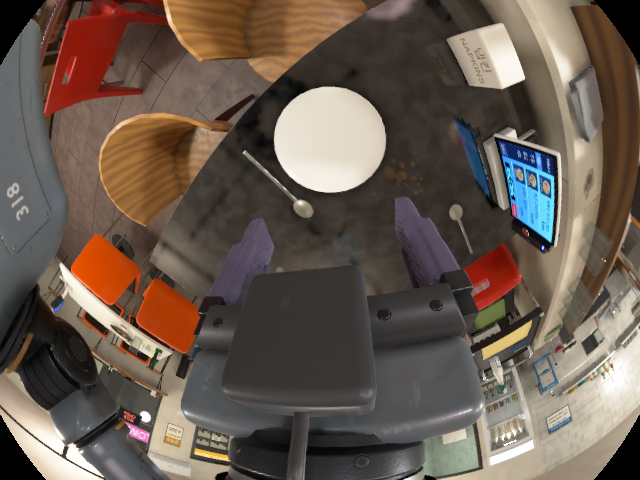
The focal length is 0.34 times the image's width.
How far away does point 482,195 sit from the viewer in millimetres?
446

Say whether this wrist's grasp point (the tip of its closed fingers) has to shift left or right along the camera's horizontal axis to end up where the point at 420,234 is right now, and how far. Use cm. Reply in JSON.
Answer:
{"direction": "right", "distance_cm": 4.5}

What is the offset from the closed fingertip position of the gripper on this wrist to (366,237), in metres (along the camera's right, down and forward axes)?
(0.109, 0.006, 0.384)

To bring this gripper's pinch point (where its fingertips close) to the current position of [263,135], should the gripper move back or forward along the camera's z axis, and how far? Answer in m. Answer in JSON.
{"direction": "forward", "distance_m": 0.238}

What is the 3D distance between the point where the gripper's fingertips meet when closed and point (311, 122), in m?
0.301

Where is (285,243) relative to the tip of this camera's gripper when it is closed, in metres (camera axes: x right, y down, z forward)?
(-0.097, 0.021, 0.405)

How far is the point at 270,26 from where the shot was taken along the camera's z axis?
422mm

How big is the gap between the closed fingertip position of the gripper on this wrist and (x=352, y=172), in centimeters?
30.6

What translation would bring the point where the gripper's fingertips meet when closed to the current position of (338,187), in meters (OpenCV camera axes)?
(0.031, -0.097, 0.289)

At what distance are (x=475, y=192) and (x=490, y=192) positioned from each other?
5.3 centimetres

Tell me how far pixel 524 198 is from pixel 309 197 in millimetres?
504

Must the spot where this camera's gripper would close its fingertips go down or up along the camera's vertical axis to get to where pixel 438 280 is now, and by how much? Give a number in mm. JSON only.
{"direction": "down", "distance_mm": 29}

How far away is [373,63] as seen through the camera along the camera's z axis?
301 mm

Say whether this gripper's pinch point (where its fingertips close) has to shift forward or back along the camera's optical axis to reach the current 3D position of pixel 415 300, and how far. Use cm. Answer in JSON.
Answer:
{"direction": "back", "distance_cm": 9.1}

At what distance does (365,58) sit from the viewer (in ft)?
0.972

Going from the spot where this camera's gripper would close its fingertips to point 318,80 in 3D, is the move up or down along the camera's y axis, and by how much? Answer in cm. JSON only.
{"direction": "up", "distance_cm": 28.0}

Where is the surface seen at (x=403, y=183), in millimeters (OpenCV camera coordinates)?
(183, -124, 448)

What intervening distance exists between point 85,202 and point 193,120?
231.2 cm

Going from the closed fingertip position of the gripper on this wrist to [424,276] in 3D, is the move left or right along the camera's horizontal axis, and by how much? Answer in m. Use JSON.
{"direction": "right", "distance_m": 0.039}

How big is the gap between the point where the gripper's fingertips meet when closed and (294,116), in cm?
30.4
